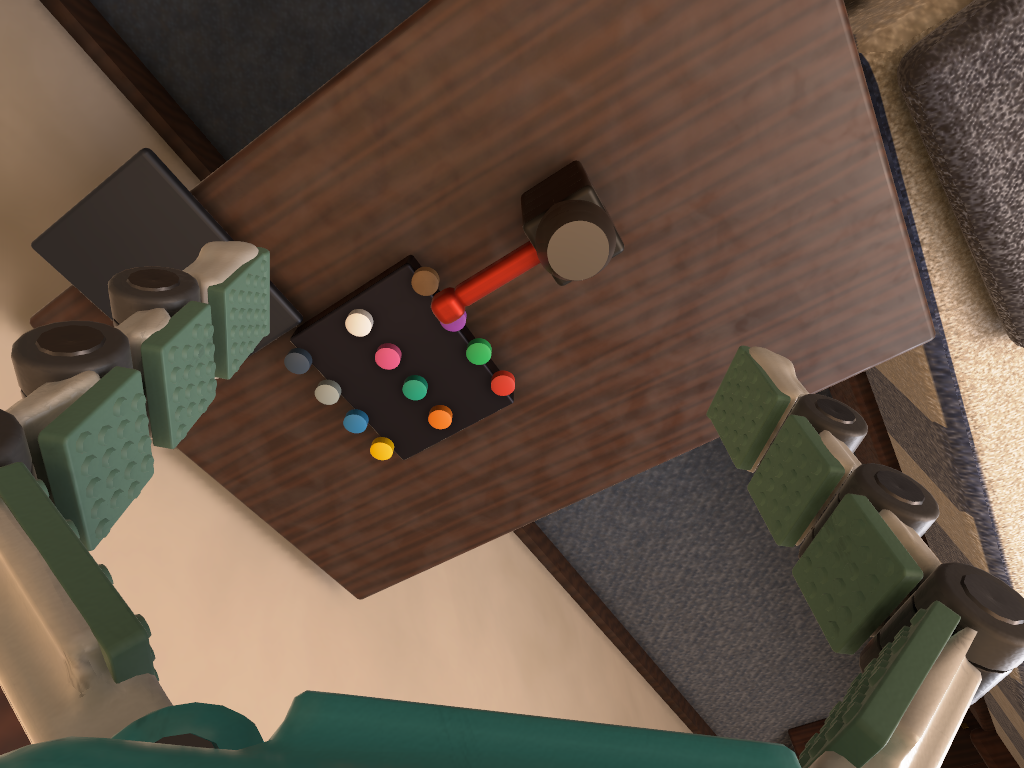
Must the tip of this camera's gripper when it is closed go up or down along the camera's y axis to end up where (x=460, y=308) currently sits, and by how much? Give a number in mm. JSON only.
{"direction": "up", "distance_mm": 61}

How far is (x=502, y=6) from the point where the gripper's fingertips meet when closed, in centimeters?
49.1

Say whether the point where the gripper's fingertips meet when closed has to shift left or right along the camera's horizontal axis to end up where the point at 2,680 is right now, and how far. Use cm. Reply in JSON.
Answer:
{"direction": "left", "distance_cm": 4.9}

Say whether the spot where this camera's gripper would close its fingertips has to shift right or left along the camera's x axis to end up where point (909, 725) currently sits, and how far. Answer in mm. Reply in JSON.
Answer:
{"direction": "right", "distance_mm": 47}

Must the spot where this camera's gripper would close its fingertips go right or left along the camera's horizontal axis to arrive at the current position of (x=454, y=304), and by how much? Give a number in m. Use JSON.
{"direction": "left", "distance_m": 0.054}

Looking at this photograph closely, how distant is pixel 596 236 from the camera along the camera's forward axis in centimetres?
48.8

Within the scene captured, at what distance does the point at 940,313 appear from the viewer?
0.798 meters

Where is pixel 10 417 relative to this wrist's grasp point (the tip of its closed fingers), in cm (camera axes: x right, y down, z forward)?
(-6.3, 1.6, -7.4)

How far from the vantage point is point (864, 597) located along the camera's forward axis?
0.097 metres

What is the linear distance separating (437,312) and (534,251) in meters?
0.110

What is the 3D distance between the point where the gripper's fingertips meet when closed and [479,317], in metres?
0.538

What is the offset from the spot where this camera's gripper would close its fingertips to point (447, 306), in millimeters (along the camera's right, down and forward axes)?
(-61, -63, 416)

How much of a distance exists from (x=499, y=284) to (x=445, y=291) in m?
0.053

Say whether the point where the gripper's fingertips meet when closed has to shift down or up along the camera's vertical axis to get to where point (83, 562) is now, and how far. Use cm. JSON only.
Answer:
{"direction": "down", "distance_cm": 3.1}

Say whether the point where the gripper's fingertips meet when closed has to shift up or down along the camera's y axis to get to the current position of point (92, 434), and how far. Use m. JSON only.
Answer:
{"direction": "down", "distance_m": 0.019}

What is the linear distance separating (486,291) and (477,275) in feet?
0.057

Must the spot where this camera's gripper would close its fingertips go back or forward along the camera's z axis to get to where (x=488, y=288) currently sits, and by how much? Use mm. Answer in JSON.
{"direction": "forward", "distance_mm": 415}

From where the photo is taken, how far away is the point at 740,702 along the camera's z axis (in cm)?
241.4

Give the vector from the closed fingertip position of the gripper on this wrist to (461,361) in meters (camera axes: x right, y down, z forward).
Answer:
(-0.057, -0.014, 0.527)

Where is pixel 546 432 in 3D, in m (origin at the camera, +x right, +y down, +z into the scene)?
(0.045, 0.064, 0.772)
